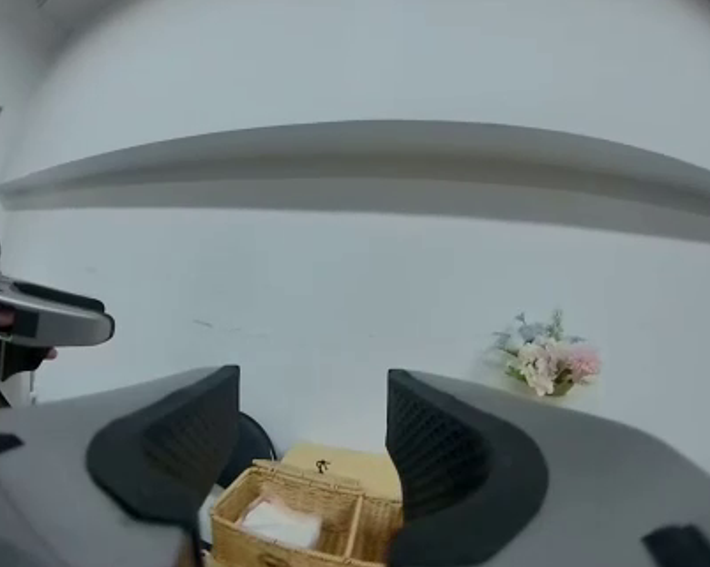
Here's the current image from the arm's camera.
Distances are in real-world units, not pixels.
point-to-point distance the point at 306,85–the point at 495,426: 719 millimeters.
the point at 422,424 vs the point at 384,281 closest: The point at 422,424.
measured distance the point at 112,34 to the point at 348,449: 2302 millimeters.
estimated depth of the point at 306,85: 538 millimeters.
more remote of the point at 112,34 and the point at 495,426: The point at 112,34.
lens-to-point at 348,449 distance: 608 millimeters.
the point at 498,347 camera range: 597 millimeters.
the point at 422,424 ↔ the point at 498,347 distance: 614 millimeters.
